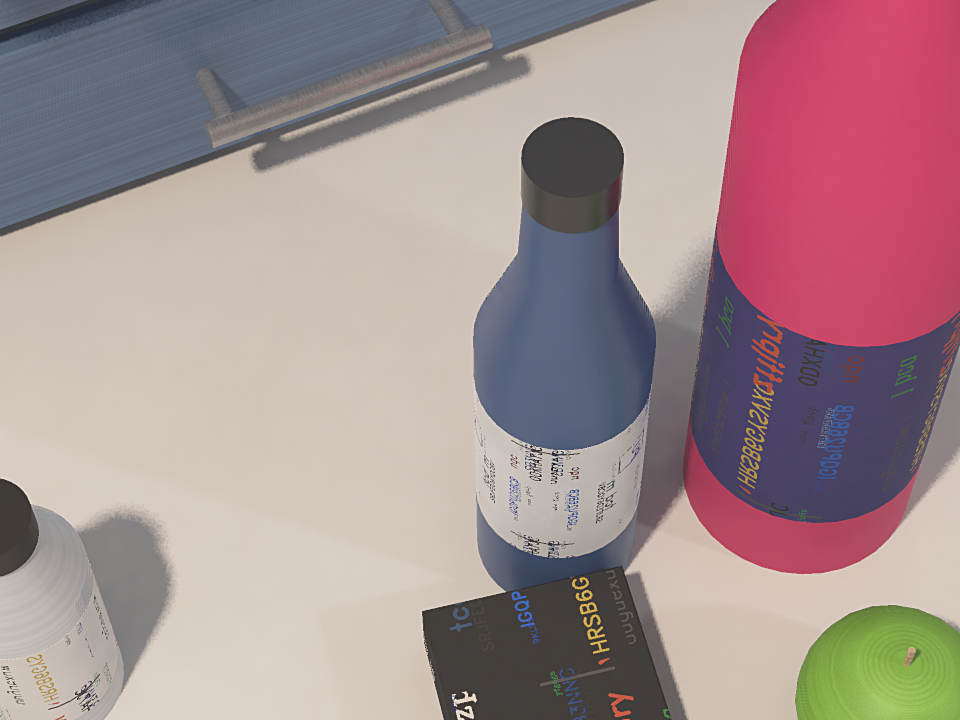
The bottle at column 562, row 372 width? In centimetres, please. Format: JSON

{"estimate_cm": 5.9}

